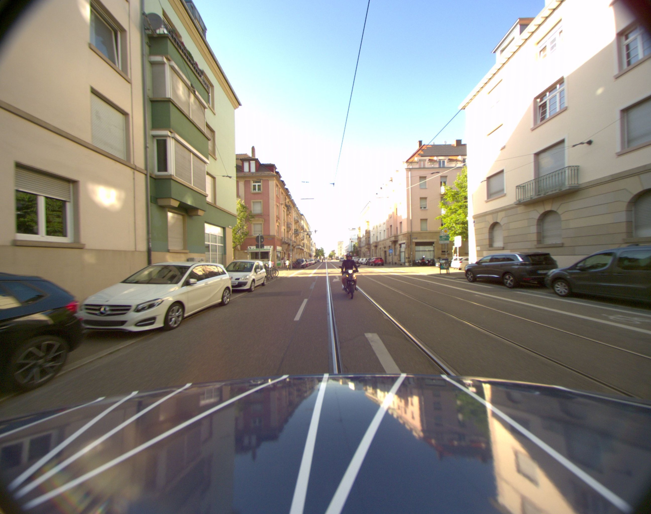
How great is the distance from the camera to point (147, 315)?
4868 mm

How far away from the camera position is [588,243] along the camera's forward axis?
1077 centimetres

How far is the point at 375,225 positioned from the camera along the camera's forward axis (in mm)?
54659

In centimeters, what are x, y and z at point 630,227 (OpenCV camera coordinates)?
(1248, -132, 938)

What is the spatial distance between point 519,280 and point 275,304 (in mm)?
10604

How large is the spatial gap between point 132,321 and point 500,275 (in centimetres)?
1418

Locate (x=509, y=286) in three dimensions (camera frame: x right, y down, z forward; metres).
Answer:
(8.52, 1.27, 10.64)

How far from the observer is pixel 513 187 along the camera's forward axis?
14938mm

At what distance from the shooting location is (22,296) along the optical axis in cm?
300

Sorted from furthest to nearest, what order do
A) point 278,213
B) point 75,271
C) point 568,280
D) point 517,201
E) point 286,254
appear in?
point 286,254
point 278,213
point 517,201
point 568,280
point 75,271

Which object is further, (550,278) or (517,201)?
(517,201)

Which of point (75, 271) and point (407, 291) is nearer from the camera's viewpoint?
point (75, 271)

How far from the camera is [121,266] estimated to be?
27.9 ft

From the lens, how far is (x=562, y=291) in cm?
830

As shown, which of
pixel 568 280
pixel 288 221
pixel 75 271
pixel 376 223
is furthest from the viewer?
pixel 376 223

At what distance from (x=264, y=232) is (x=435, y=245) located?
25.9m

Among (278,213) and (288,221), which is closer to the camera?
(278,213)

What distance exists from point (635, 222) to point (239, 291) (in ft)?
55.6

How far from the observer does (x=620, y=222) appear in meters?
9.56

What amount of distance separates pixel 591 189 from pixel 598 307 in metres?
7.13

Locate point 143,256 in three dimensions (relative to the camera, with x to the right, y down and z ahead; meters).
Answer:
(-7.64, -0.14, 9.52)

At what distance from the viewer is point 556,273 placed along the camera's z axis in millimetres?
8422

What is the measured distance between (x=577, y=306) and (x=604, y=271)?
1295mm
